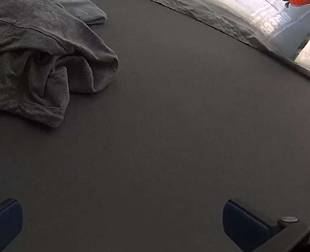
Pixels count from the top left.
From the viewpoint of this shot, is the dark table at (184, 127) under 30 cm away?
No
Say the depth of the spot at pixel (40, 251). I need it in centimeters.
Approximately 30.4 cm.
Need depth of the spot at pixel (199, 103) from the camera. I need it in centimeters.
I'd say 52.9 cm.
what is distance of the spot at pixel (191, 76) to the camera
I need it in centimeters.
56.6 cm, roughly.
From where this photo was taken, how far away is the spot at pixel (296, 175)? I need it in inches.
The depth is 19.8 in.
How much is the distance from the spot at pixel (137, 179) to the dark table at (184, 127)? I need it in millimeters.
Approximately 128 mm.
